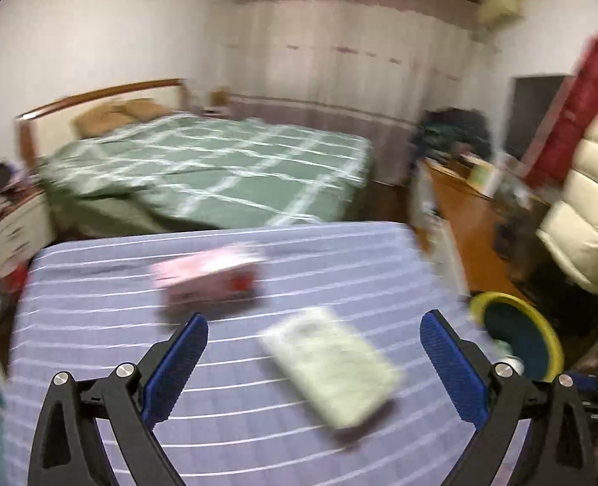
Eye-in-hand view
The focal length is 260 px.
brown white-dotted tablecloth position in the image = No brown white-dotted tablecloth in this image
distance camera to the pink box at (211, 277) = 27 cm
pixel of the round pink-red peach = No round pink-red peach in view
distance camera to the yellow-rimmed trash bin at (522, 341) = 39 cm
